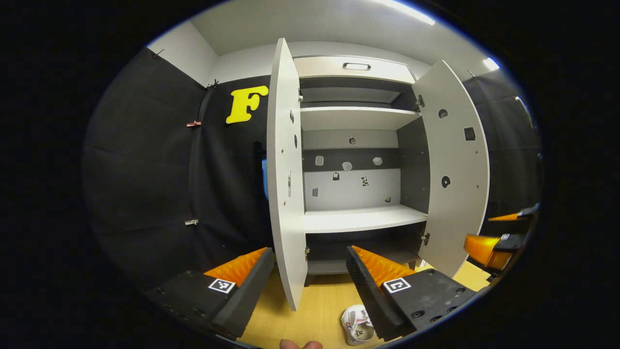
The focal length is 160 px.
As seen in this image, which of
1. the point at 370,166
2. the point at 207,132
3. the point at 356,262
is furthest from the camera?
the point at 207,132

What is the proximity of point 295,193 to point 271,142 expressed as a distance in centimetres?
17.3

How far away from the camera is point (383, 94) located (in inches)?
24.27

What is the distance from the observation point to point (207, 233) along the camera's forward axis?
0.809 meters

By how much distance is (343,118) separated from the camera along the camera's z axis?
59.4 cm

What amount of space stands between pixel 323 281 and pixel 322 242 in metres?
0.224

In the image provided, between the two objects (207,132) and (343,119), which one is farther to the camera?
(207,132)

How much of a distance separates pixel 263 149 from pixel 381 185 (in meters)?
0.707

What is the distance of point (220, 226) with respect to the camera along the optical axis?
844mm

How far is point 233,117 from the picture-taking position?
899 millimetres

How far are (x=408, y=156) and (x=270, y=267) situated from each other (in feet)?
2.407

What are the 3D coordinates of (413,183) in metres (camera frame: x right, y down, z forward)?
(0.464, 0.042, 0.578)

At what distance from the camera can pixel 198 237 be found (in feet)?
2.453

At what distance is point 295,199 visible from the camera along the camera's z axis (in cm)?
35.7

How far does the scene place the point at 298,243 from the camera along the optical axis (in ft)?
1.144

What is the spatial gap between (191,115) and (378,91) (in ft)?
3.911

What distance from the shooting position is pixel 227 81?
91.7 centimetres

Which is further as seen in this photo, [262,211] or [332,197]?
[262,211]

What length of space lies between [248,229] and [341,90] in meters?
1.032

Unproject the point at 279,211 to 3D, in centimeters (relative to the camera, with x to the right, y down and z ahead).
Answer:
(-4.7, 6.6, 23.8)

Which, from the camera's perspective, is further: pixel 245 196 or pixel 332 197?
pixel 245 196

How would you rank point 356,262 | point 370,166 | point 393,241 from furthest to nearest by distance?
point 370,166, point 393,241, point 356,262

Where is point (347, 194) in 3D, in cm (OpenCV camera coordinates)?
(18.7, 10.8, 73.7)
